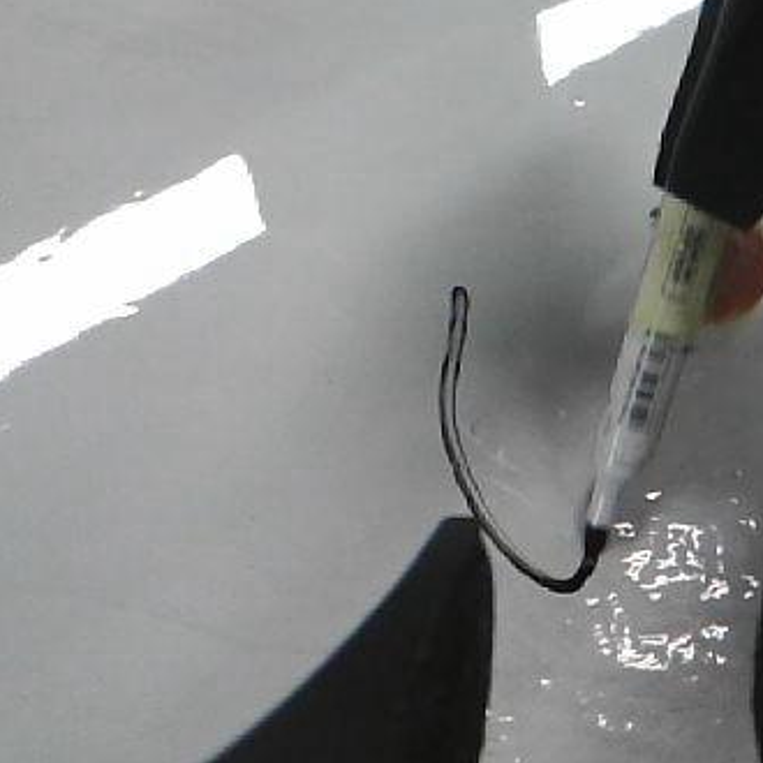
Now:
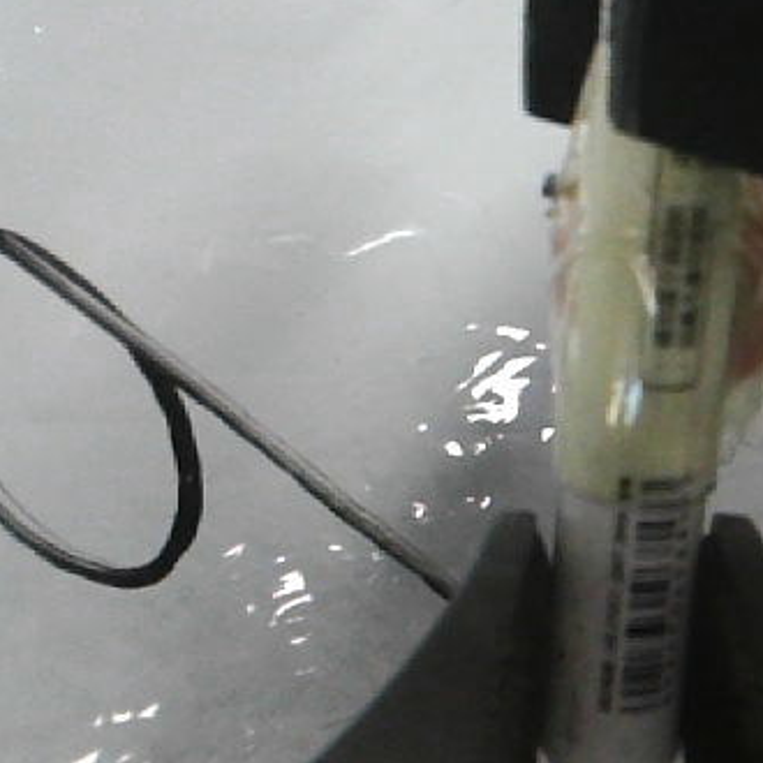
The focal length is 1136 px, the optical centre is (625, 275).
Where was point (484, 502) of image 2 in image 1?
out of view
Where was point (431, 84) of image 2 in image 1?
hidden
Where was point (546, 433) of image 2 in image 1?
out of view
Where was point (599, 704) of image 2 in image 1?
moved
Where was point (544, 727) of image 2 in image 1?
on the gripper
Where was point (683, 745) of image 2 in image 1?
on the gripper
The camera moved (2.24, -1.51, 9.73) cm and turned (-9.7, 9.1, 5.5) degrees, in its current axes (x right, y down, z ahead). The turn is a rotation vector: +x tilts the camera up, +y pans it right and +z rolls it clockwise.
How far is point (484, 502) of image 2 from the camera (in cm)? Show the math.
In image 1: out of view, so can't triangulate
Depth ≈ 21.0 cm
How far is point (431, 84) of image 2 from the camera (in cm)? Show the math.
In image 1: hidden, so can't triangulate
Depth ≈ 25.3 cm
